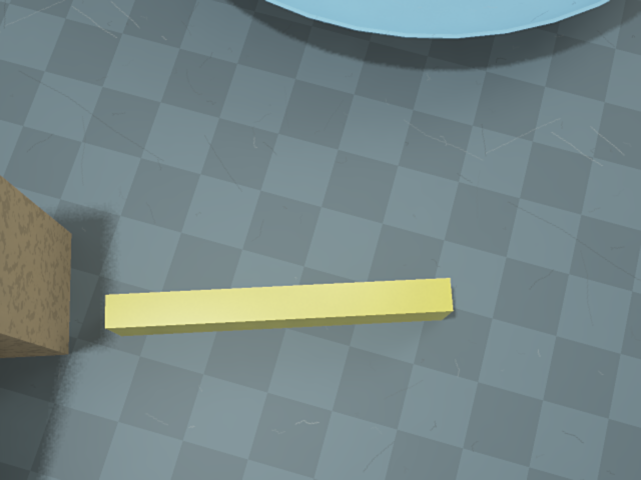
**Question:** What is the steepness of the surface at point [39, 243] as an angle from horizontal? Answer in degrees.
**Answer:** 90

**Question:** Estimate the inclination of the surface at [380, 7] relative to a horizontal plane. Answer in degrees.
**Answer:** 30

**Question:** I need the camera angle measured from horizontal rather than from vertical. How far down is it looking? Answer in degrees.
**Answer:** 76

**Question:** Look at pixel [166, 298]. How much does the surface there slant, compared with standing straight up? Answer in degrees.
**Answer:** 90

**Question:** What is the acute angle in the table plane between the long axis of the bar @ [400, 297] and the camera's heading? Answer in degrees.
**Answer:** 84

